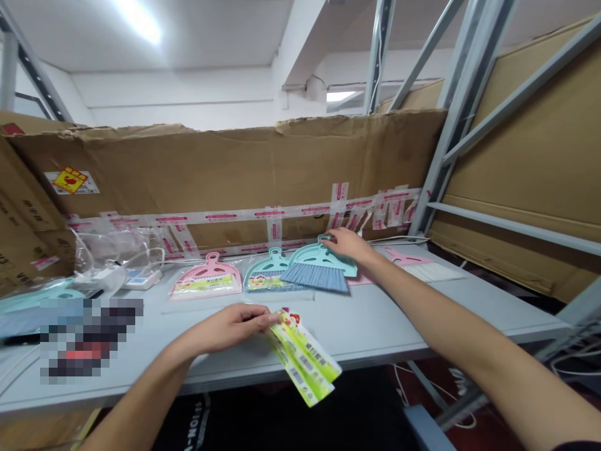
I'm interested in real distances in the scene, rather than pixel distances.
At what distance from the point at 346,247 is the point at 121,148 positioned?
58.2cm

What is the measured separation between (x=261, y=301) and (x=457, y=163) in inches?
27.14

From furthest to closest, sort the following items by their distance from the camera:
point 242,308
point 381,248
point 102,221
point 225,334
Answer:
point 381,248 → point 102,221 → point 242,308 → point 225,334

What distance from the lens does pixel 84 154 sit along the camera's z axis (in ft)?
1.221

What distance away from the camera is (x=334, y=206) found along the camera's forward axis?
1.947ft

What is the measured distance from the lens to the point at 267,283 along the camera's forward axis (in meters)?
0.481

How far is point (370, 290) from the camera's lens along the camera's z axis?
1.584 ft

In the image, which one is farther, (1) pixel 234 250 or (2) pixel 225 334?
(1) pixel 234 250

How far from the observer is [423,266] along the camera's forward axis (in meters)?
0.575

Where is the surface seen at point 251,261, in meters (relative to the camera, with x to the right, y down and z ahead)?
(-0.140, 0.135, 0.553)

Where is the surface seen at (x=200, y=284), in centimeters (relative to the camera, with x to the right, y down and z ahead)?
(-24.9, 19.8, 46.8)

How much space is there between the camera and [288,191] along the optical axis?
20.90 inches

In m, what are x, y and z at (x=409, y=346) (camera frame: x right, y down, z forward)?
(0.172, 0.255, 0.344)

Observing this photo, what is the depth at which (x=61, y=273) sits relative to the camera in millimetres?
488

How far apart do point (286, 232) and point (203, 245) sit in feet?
0.872

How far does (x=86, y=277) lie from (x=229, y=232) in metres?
0.382

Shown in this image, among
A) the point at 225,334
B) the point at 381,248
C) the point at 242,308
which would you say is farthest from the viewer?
the point at 381,248

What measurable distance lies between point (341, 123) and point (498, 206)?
1.502 feet

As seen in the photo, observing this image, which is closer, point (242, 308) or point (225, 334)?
point (225, 334)

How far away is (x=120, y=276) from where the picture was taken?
0.424 m

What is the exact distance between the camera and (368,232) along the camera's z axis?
695 mm

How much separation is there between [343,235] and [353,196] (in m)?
0.165
